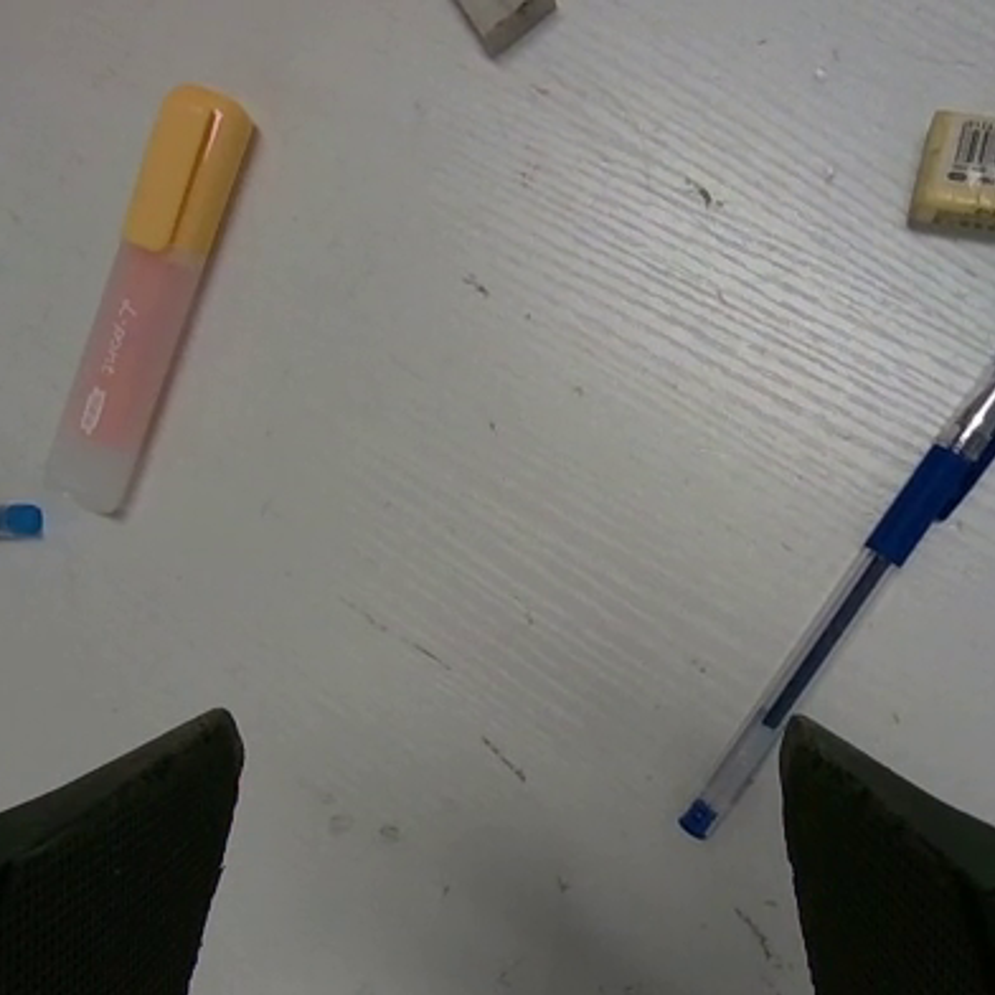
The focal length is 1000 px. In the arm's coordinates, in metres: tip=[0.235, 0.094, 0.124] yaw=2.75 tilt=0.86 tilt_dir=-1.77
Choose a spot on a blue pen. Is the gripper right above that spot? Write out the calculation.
Blue pen: at (879, 572)
Spot straight below the gripper: (620, 667)
Gap right in the picture ≈ 0.065 m
Gap up in the picture ≈ 0.024 m
Picture right, in the arm's axes = (cos(yaw), sin(yaw)) = (cos(2.75), sin(2.75)) = (-0.924, 0.382)
Picture up, in the arm's axes = (-sin(yaw), cos(yaw)) = (-0.382, -0.924)
Move = gap right * picture right + gap up * picture up = 0.065 * (-0.924, 0.382) + 0.024 * (-0.382, -0.924) = (-0.069, 0.003) m
Target = tip + move = (0.235, 0.094) + (-0.069, 0.003) = (0.166, 0.097) m
Length of the move = sqrt((-0.069)^2 + 0.003^2) = 0.069 m
Lined up (within 0.02 m)? 0.069 >= 0.02, so no
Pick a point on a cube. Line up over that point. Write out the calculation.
Cube: at (993, 173)
Spot straight below the gripper: (620, 667)
Gap right in the picture ≈ 0.086 m
Gap up in the picture ≈ 0.114 m
Picture right, in the arm's axes = (cos(yaw), sin(yaw)) = (cos(2.75), sin(2.75)) = (-0.924, 0.382)
Picture up, in the arm's axes = (-sin(yaw), cos(yaw)) = (-0.382, -0.924)
Move = gap right * picture right + gap up * picture up = 0.086 * (-0.924, 0.382) + 0.114 * (-0.382, -0.924) = (-0.123, -0.072) m
Target = tip + move = (0.235, 0.094) + (-0.123, -0.072) = (0.112, 0.022) m
Length of the move = sqrt((-0.123)^2 + (-0.072)^2) = 0.143 m
Lined up to begin with (within 0.02 m)? 0.143 >= 0.02, so no
